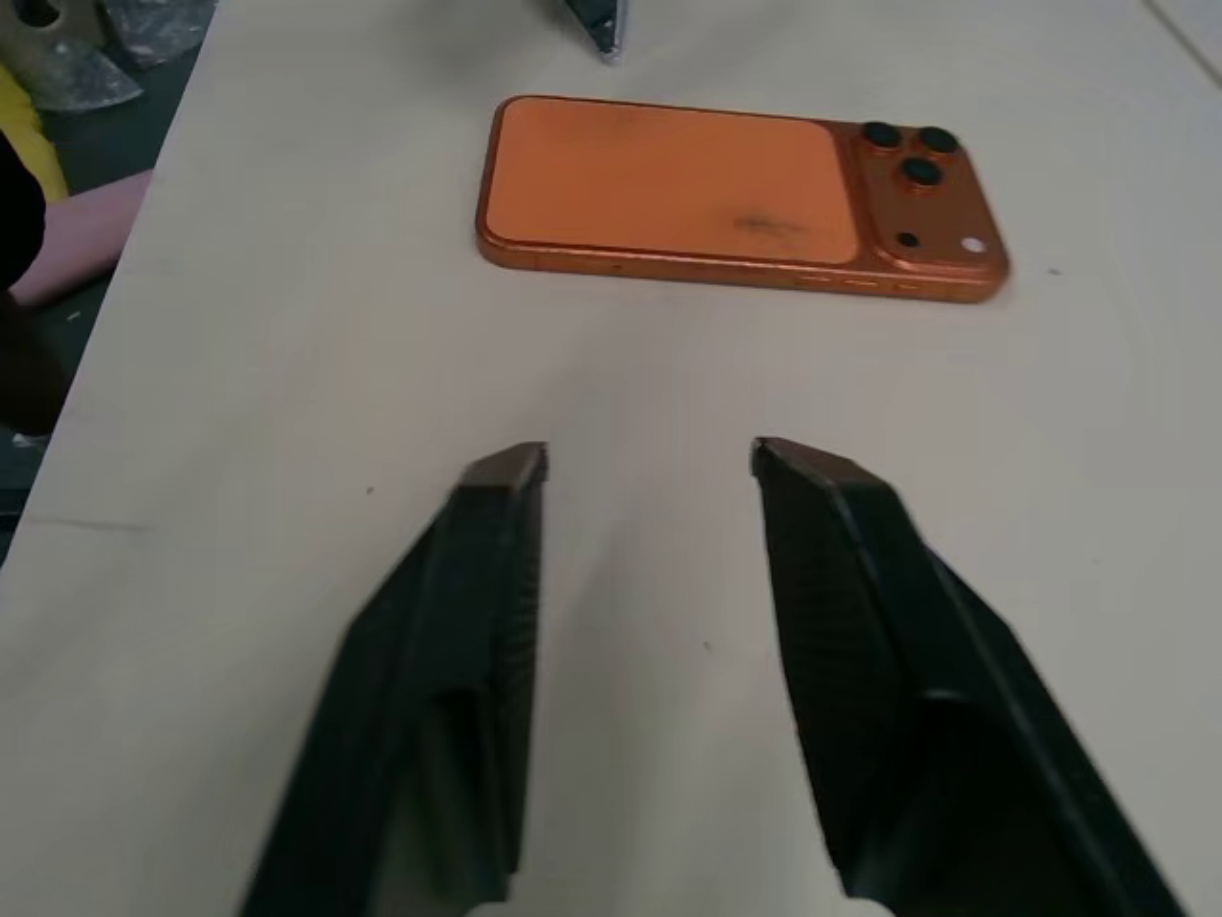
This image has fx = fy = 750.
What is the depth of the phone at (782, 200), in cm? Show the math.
Real span ≈ 15.0 cm
Edge pixels: (484, 178), (991, 217)
Span in the image = √((991 - 484)² + (217 - 178)²) = 508 px
Distance = focal length · real span / span in the image = 750 · 15.0 / 508 = 22.1 cm
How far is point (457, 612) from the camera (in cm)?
6.3
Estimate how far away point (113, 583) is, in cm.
15.8
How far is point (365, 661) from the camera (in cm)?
6.2
